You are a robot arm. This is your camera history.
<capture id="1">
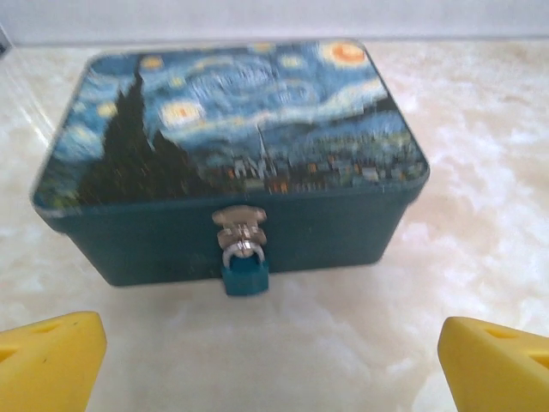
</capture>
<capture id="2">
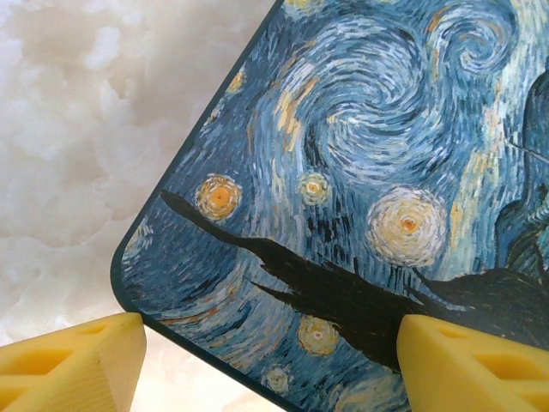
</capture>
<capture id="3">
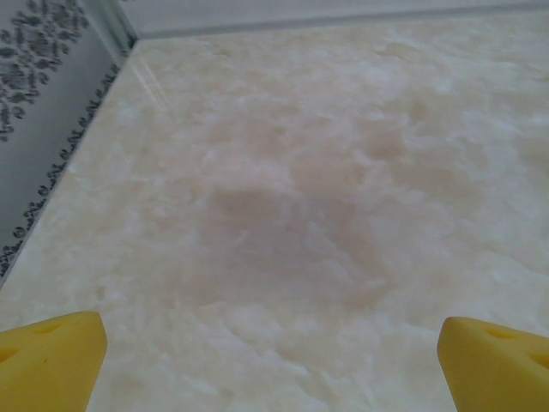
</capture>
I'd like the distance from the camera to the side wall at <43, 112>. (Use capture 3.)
Maybe 42.1 cm.
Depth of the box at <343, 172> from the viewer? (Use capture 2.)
It's roughly 10.7 cm from the lens.
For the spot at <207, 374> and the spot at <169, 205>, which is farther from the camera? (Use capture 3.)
The spot at <169, 205> sits farther back.
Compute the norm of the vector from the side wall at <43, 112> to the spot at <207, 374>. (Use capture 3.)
Looks like 38.2 cm.
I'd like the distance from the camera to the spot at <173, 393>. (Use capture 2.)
Roughly 16.0 cm.
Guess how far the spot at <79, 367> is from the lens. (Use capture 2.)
About 6.4 cm from the camera.
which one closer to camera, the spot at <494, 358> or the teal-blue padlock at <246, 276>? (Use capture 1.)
The spot at <494, 358> is closer.
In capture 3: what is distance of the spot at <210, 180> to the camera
34.1 cm or so.
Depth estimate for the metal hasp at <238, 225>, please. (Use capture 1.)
It's 15.3 cm away.
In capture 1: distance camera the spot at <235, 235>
It's roughly 15.8 cm from the lens.
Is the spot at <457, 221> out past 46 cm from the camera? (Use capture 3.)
no
